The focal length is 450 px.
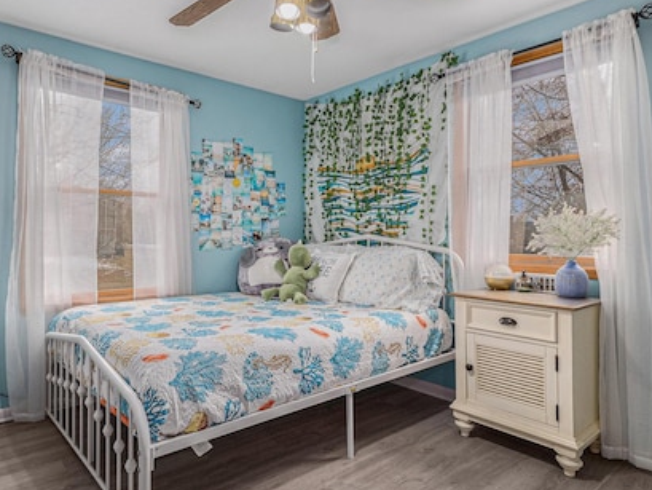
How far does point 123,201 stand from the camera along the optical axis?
10.2 ft

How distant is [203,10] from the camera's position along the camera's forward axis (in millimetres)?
2103

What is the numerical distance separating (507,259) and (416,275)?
1.83ft

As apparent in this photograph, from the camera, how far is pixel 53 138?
8.84 ft

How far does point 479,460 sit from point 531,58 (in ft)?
7.60

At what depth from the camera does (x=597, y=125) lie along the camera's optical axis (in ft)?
8.37

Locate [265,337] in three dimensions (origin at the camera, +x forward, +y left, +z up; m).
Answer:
(2.09, 0.29, -0.44)

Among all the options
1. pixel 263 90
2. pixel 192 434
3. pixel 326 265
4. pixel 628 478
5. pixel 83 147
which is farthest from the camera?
pixel 263 90

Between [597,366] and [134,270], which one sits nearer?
[597,366]

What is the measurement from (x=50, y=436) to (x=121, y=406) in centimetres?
112

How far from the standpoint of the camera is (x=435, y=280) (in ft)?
9.83

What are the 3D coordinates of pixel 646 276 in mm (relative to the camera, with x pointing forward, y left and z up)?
(2386, -1560, -156)

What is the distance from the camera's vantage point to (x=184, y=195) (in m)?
3.33

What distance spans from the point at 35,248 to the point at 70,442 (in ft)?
3.93

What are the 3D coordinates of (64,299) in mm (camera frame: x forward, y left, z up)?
(2762, 1719, -356)

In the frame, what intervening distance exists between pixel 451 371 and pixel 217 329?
6.03 ft

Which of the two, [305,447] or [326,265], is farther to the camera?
[326,265]

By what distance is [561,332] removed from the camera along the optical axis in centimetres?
230

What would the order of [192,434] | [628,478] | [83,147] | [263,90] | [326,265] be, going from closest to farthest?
[192,434]
[628,478]
[83,147]
[326,265]
[263,90]

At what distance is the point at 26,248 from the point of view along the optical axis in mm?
2558

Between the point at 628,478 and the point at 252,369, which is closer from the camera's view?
the point at 252,369

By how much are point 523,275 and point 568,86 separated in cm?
108

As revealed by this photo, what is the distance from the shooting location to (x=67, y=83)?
9.05 ft
